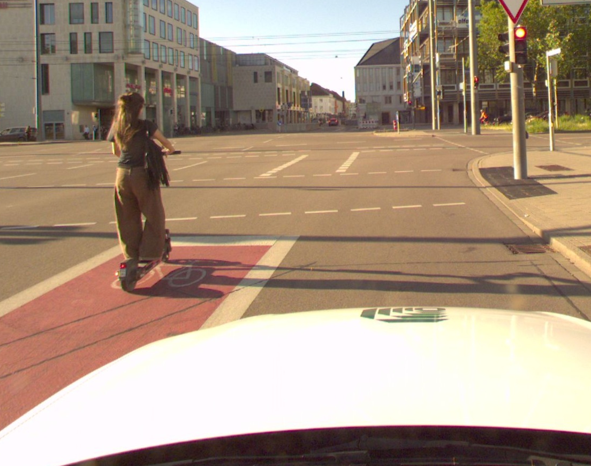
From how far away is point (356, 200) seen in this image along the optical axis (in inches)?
358

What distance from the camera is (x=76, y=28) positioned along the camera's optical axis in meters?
63.7

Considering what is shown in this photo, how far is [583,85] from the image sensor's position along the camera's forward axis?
58.9 m

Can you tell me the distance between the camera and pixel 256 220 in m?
7.82

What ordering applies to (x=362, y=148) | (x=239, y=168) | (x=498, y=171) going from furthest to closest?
(x=362, y=148)
(x=239, y=168)
(x=498, y=171)

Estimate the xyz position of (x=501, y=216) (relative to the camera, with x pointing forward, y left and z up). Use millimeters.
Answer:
(7141, -2942, 168)

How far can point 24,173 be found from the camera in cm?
1716

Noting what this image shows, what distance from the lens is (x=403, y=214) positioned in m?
7.71

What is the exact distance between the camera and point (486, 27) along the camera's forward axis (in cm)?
5056

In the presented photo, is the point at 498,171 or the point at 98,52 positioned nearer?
the point at 498,171

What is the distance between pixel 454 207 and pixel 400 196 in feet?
4.80

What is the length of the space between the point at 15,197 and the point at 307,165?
23.4ft

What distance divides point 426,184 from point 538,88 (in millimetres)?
59902

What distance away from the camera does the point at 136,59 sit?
67.6m

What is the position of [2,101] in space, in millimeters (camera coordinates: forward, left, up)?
(66340, 33298, 15575)

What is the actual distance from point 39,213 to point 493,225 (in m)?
7.09

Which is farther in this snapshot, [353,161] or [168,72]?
[168,72]

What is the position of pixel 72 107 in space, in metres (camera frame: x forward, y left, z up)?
(66.18, 25.73, 14.96)

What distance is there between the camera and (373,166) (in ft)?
47.2

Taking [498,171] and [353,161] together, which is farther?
[353,161]

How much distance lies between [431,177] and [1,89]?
67.7 meters

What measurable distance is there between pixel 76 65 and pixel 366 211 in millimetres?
65416

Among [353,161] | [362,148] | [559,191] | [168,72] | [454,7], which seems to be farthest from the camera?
[168,72]
